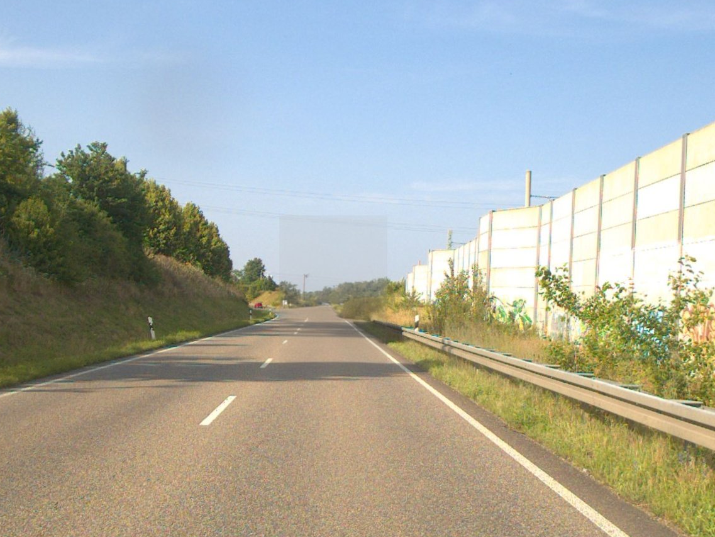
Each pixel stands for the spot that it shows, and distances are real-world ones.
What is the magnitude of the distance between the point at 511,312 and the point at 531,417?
4213cm

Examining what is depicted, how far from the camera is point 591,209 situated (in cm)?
4100

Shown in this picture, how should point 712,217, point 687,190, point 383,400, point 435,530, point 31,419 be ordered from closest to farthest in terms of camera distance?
point 435,530, point 31,419, point 383,400, point 712,217, point 687,190

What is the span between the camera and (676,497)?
25.2 ft

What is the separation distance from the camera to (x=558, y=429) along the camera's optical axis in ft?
39.5

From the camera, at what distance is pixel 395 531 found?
6936 mm

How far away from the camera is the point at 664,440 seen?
989cm

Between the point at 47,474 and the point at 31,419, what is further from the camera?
the point at 31,419

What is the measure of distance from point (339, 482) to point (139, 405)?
7.28 meters

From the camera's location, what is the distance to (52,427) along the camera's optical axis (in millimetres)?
12375

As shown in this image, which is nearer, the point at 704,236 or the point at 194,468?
the point at 194,468

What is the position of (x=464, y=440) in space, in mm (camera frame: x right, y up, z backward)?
(1250, -1914, -11841)

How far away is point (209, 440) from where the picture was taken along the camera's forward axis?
37.1 feet

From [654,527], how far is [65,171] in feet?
196

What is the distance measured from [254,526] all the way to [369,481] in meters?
1.97

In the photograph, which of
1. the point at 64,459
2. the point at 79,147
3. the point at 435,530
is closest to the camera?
the point at 435,530

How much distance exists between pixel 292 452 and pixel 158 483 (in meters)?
2.19

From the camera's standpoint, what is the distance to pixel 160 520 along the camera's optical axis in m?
7.20

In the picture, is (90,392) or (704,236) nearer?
(90,392)

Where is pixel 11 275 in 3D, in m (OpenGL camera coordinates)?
(-12.22, -0.23, -35.75)

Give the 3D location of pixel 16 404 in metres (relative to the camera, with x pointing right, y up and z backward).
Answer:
(-5.11, -1.93, -15.09)

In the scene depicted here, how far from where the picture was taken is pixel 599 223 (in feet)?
129

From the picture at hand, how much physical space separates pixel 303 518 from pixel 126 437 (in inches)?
187
